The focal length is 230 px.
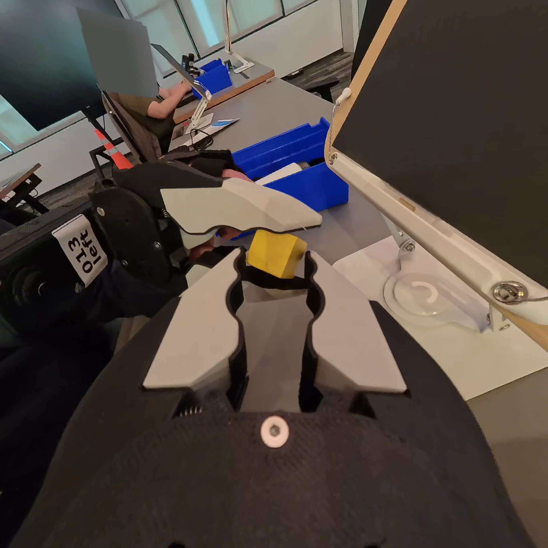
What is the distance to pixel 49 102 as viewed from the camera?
2.735m

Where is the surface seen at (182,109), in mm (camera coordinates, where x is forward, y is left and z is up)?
(1687, 669, 1210)

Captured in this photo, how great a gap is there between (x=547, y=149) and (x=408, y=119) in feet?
0.314

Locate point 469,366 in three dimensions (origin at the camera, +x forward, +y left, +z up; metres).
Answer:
(0.236, -0.200, -0.095)

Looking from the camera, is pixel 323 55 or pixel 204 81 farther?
pixel 323 55

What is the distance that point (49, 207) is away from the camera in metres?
3.805

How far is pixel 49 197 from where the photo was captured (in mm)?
4104

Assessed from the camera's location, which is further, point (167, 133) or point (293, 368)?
point (167, 133)

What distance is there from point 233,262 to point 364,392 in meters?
0.080

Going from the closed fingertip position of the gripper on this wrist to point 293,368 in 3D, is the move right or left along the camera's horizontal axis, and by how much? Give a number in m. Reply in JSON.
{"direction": "right", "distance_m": 0.025}

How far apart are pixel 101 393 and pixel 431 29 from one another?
11.68 inches

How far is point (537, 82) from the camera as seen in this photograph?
0.121 meters

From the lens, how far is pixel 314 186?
16.78 inches

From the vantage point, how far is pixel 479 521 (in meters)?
0.039

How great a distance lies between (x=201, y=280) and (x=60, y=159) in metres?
5.501

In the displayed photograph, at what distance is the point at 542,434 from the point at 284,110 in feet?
3.814

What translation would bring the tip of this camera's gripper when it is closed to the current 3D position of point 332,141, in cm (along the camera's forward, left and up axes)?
(11.7, -6.9, 14.1)

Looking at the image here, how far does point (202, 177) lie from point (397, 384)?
0.123m

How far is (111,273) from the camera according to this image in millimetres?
353

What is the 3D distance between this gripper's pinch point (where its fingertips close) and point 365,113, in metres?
0.181

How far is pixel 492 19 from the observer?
0.143 meters

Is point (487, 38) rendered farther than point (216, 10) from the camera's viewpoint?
No

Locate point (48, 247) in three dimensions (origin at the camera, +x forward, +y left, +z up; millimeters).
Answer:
(122, 120, 14)

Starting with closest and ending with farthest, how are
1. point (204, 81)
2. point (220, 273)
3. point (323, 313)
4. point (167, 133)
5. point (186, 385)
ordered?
point (186, 385), point (323, 313), point (220, 273), point (204, 81), point (167, 133)

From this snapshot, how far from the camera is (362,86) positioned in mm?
233

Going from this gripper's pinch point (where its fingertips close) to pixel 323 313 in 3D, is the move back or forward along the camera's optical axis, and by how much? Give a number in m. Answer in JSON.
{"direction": "back", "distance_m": 0.067}

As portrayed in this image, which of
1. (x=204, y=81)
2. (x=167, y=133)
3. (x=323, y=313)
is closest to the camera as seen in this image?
(x=323, y=313)
